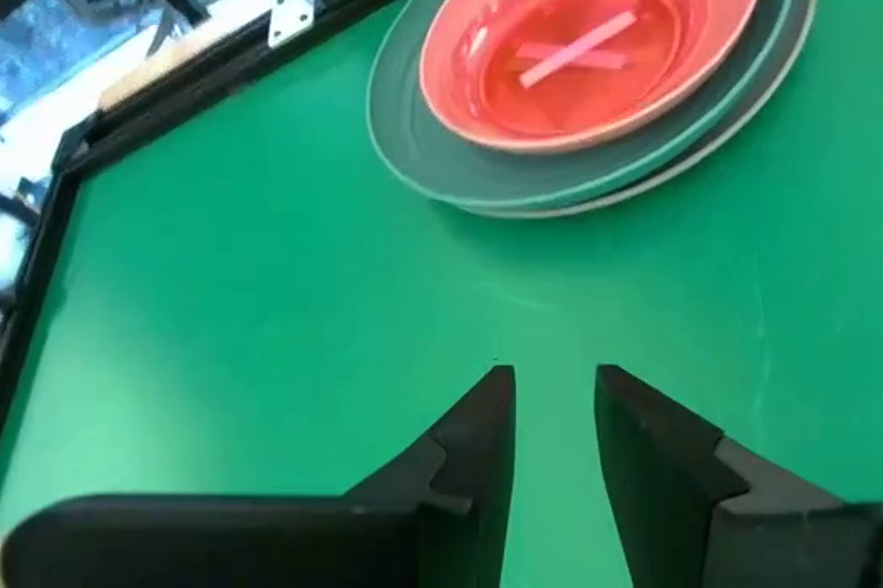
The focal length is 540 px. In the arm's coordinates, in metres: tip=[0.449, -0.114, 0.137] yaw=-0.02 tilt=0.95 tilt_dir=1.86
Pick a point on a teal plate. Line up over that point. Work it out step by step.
Teal plate: pixel (481, 178)
Where the gripper would land: (658, 496)
Offset right in the image ≈ -0.067 m
Offset up in the image ≈ 0.168 m
Image right, in the arm's axes = (cos(yaw), sin(yaw)) = (cos(-0.02), sin(-0.02)) = (1.000, -0.020)
Image up, in the arm's axes = (-sin(yaw), cos(yaw)) = (0.020, 1.000)
Move = offset right × image right + offset up × image up = -0.067 × (1.000, -0.020) + 0.168 × (0.020, 1.000) = (-0.064, 0.169) m
New position = tip + move = (0.449, -0.114) + (-0.064, 0.169) = (0.385, 0.055) m
Length of the move = √((-0.064)² + 0.169²) = 0.181 m
Already lined up (within 0.02 m)? 0.181 ≥ 0.02, so no
